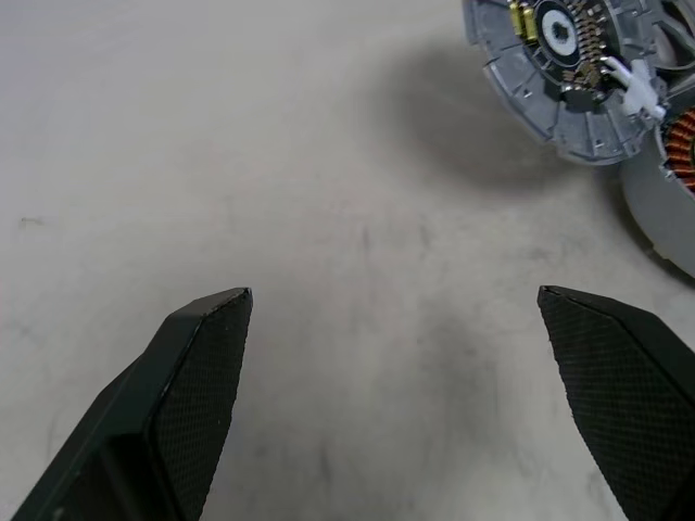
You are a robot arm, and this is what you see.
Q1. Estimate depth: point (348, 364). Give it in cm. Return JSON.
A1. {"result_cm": 13.4}

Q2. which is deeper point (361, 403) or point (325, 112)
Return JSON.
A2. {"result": "point (325, 112)"}

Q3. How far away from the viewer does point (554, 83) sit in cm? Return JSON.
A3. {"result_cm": 12.8}

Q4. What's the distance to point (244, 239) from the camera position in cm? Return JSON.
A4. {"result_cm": 15.7}

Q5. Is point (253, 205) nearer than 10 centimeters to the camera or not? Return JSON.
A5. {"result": false}

